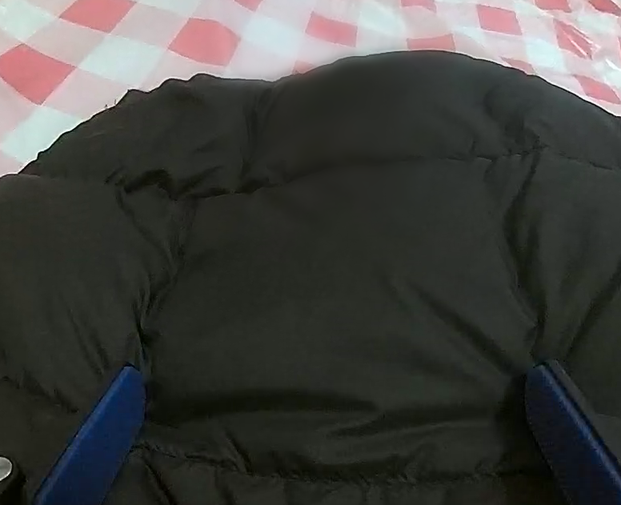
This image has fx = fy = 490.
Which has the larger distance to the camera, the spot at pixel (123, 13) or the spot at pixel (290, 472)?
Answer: The spot at pixel (123, 13).
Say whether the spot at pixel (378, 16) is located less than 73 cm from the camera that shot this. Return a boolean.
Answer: True
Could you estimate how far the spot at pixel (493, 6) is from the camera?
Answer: 54.2 cm.
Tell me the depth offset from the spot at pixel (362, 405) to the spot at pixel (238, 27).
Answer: 30.0 cm.
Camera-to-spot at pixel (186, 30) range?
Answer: 38.1 cm.
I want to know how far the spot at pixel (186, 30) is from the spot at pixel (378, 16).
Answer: 22.6 cm.
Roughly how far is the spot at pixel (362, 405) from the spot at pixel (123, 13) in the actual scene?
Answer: 39.3 cm.
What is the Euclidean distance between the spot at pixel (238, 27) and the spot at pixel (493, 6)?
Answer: 34.5 cm.
